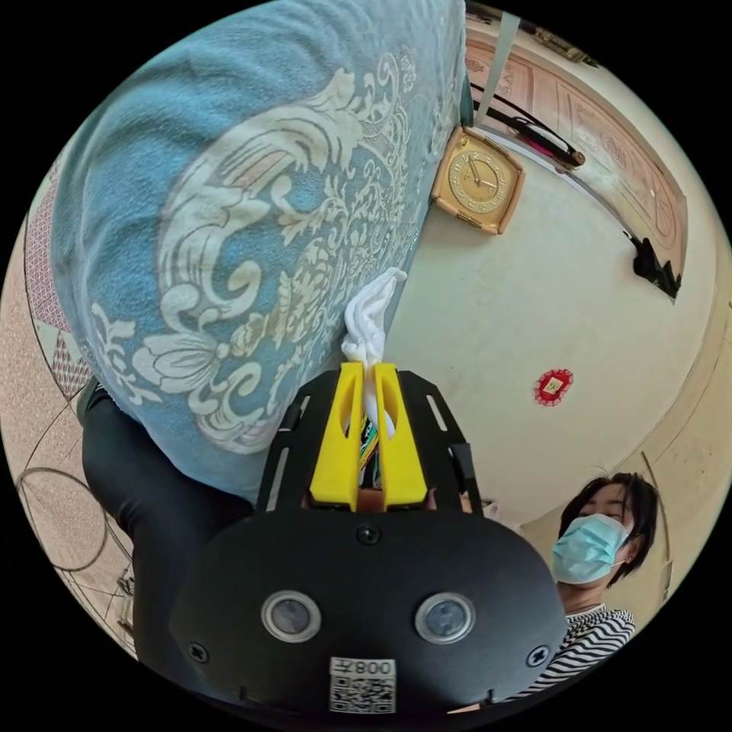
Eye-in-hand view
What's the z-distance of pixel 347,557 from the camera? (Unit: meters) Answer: Roughly 0.042 meters.
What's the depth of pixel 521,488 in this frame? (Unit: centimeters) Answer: Approximately 216.7 centimeters.
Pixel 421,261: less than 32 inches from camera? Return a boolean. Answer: False
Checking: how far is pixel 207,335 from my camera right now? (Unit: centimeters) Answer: Its depth is about 8.7 centimeters.
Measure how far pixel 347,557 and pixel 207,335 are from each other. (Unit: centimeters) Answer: Somewhere around 10.8 centimeters.
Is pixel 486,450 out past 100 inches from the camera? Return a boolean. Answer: False
